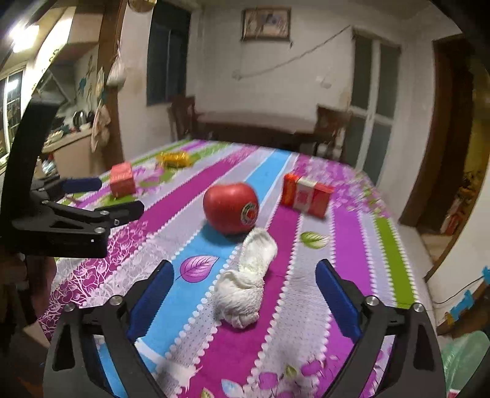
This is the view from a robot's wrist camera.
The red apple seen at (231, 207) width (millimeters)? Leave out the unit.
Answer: 72
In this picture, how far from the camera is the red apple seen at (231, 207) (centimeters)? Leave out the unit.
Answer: 22.6
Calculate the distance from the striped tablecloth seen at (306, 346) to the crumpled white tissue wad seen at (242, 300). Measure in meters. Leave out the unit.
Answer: 0.076
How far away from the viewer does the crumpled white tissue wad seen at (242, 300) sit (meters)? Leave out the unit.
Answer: 0.146
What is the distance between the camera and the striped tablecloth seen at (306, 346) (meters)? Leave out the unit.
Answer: 0.129
